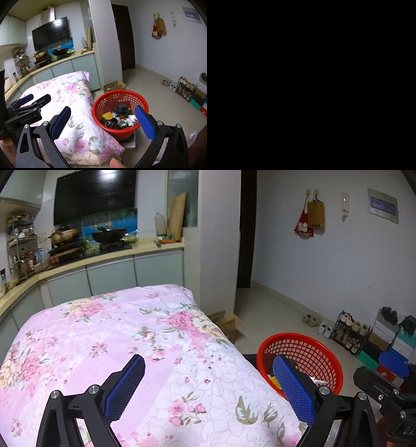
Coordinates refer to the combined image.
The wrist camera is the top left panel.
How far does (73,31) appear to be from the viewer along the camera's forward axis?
4.425 feet

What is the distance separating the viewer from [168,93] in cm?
107.1

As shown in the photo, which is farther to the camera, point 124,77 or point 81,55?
point 124,77

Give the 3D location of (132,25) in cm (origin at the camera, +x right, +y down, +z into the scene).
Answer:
(83.6, -171.2, 168.5)

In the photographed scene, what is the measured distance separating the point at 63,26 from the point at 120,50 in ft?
5.179

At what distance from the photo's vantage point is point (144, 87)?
139.2 centimetres

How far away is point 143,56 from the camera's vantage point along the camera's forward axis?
1.915 metres

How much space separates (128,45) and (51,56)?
6.516 ft

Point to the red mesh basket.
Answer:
(120, 95)

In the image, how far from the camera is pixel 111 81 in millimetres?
1238

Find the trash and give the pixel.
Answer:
[118, 119]

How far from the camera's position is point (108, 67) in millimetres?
1118

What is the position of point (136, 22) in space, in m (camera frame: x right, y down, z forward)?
(0.908, -1.672, 1.474)

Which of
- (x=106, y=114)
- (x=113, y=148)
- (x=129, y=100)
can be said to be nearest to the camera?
(x=113, y=148)

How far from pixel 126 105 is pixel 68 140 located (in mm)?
273

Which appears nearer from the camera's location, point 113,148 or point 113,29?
point 113,148

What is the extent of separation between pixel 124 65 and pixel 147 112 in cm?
216.2

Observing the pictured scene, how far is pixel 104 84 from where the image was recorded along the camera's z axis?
1226 millimetres

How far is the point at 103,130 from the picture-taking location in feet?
0.683

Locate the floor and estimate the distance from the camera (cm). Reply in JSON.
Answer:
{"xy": [148, 90], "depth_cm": 128.7}
